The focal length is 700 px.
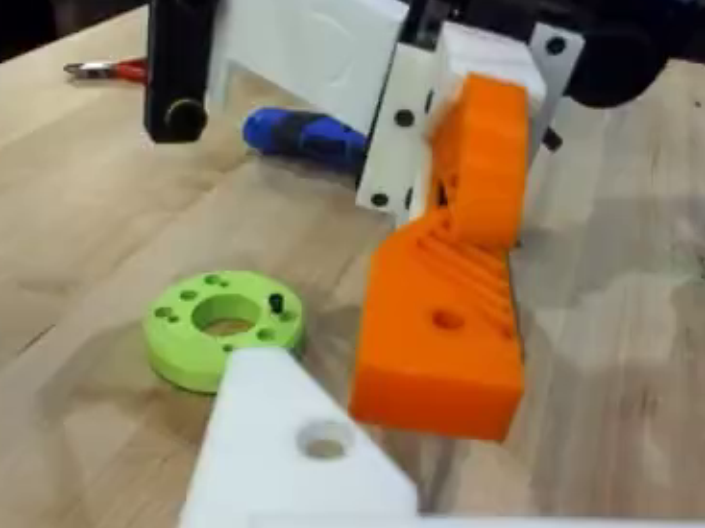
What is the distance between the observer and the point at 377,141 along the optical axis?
0.957ft

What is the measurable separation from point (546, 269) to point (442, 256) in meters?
0.313

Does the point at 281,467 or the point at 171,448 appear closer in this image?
the point at 281,467

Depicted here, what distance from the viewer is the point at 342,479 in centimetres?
12.5

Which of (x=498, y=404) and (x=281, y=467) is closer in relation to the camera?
(x=281, y=467)

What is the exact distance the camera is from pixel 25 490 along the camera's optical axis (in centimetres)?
33.1

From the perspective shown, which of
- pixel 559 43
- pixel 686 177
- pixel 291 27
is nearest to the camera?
pixel 559 43

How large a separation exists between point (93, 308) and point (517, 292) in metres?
0.267

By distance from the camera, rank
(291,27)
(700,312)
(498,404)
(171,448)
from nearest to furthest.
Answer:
1. (498,404)
2. (291,27)
3. (171,448)
4. (700,312)

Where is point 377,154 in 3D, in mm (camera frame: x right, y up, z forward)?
(11, 46, 294)

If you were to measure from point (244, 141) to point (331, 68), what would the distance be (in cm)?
29.9

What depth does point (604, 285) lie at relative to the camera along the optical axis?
47.2cm

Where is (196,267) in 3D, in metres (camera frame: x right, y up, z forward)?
(-0.102, -0.003, 0.474)

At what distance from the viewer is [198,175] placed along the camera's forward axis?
1.880 ft

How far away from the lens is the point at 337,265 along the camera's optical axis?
0.481 metres

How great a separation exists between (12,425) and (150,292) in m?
0.116

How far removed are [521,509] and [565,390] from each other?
0.289 ft

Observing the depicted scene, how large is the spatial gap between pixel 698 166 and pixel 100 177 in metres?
0.520

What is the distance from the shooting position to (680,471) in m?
0.345

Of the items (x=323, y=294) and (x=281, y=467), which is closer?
(x=281, y=467)

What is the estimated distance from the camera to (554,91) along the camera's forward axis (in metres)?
0.271

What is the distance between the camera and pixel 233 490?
0.122 m

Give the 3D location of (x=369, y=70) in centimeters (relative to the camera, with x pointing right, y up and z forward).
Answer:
(0.8, 8.3, 30.0)
